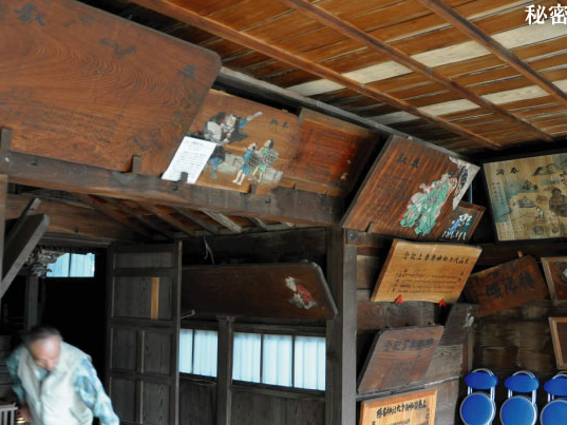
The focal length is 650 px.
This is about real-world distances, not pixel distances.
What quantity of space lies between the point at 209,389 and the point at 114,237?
1.86 metres

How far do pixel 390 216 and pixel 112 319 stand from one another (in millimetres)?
3088

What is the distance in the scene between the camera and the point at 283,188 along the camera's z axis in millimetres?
4856

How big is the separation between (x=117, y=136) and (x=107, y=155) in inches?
5.8

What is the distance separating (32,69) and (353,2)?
153 centimetres

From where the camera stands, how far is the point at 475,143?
19.8 feet

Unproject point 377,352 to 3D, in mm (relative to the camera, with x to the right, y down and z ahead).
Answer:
(781, 1167, 5385)

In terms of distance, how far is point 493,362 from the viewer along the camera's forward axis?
6.78 m

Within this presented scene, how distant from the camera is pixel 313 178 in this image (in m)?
4.93

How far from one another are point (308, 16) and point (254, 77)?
3.67 feet

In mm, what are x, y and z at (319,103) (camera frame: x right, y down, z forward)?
(266, -806, 4803)

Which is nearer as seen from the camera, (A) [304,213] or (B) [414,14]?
(B) [414,14]

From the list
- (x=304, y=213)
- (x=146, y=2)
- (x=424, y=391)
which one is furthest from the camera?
(x=424, y=391)

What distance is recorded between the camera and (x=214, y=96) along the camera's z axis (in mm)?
3803

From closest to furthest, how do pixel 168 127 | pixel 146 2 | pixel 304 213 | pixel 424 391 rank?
pixel 146 2 < pixel 168 127 < pixel 304 213 < pixel 424 391

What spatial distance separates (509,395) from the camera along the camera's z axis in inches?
254

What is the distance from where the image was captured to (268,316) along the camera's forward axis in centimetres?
582

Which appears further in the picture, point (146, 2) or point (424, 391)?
point (424, 391)

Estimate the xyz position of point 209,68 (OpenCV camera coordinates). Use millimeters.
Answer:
(-397, -779, 3500)

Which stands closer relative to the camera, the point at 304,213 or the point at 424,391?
the point at 304,213

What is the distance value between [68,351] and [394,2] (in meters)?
2.46

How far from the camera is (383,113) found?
5.08 m

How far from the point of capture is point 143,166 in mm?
3840
